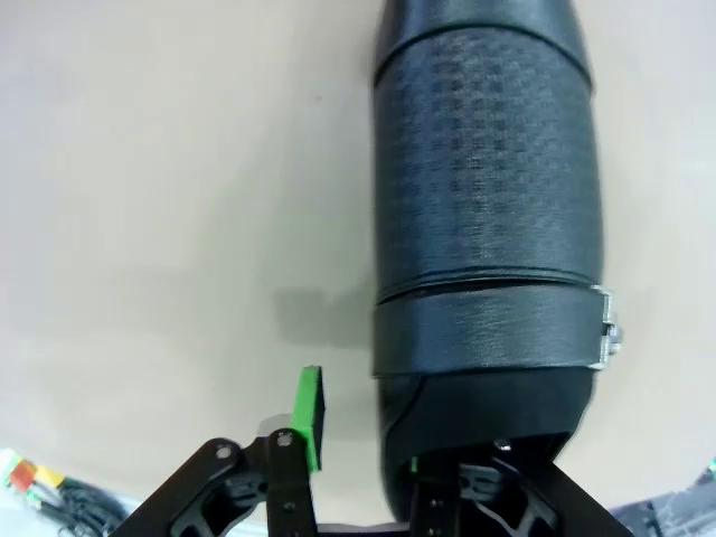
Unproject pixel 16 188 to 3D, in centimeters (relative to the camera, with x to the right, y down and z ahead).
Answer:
(-19.3, -5.0, 16.8)

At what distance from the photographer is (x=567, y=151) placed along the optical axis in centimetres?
10.4

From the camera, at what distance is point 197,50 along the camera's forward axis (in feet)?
0.47

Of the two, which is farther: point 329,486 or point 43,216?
point 329,486

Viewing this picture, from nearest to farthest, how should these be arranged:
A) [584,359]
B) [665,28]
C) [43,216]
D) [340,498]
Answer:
[584,359]
[665,28]
[43,216]
[340,498]

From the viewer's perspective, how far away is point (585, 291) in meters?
0.10

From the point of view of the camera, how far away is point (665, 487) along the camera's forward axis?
27.5 cm

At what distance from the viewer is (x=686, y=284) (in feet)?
0.60

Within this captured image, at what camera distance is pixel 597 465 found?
0.818ft

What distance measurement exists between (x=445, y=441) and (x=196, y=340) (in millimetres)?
153

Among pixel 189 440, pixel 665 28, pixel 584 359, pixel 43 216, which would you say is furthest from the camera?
pixel 189 440

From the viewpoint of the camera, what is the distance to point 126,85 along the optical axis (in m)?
0.15

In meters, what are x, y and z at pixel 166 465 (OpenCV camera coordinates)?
(-0.141, 0.140, 0.255)

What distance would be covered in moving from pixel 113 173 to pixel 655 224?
0.886ft

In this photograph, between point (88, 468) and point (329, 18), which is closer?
point (329, 18)

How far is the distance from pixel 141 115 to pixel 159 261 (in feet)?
0.23

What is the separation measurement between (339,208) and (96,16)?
15.1 cm

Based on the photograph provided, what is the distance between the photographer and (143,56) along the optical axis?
143 millimetres

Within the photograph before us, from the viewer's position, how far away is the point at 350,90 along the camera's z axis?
0.494 ft

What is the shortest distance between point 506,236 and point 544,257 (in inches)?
0.47

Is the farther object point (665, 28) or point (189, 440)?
point (189, 440)

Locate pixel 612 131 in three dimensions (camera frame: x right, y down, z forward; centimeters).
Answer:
(11.6, -6.6, 15.1)

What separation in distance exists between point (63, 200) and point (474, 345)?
205 mm
